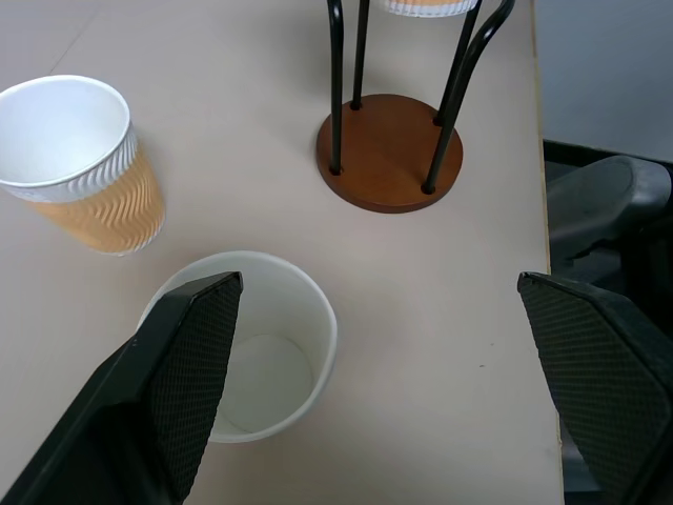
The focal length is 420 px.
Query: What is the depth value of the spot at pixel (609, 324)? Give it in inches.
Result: Roughly 2.8 inches from the viewpoint.
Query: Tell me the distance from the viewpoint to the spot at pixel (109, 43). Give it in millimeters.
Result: About 354 millimeters from the camera.
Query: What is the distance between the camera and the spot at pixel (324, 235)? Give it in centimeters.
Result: It's 27.3 centimeters away.
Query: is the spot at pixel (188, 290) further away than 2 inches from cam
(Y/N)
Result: Y
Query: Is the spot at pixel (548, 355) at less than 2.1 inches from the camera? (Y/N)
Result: N
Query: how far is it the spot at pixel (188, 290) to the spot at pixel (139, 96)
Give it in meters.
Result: It's about 0.303 meters.
